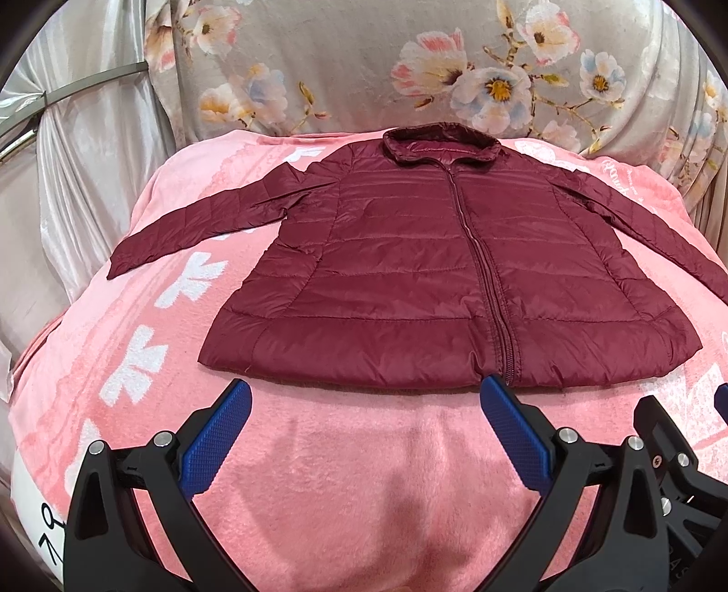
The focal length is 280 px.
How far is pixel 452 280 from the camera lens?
235 mm

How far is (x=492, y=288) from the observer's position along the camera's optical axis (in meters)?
0.22

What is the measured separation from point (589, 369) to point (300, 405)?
0.22 meters

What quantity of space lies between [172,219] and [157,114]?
0.39 meters

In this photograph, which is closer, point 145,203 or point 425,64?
point 425,64

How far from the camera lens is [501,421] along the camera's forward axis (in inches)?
3.42

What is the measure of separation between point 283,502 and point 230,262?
29.9 cm

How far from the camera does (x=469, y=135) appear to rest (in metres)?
0.48

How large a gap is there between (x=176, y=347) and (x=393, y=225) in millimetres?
287

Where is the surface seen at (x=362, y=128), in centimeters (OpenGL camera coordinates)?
(-0.2, 43.1, -63.3)

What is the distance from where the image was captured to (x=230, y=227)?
406mm

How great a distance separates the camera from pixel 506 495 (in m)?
0.13

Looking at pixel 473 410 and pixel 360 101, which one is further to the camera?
pixel 360 101

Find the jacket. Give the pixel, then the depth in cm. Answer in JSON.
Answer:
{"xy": [432, 273], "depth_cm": 24.6}

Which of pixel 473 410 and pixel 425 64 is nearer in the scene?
pixel 473 410

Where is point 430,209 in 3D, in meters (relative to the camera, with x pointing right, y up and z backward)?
(0.091, 0.117, -0.361)

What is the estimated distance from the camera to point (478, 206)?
1.190 ft

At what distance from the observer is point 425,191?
405 millimetres
